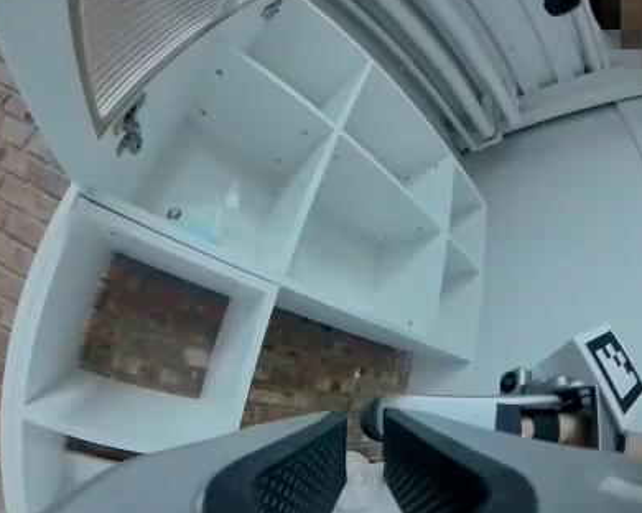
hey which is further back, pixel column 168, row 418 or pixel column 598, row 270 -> pixel column 598, row 270
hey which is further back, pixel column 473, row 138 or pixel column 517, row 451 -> pixel column 473, row 138
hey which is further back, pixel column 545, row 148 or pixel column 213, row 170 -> pixel column 545, row 148
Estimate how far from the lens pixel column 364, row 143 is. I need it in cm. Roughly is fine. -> 84 cm
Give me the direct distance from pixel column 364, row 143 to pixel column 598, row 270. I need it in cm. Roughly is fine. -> 105 cm
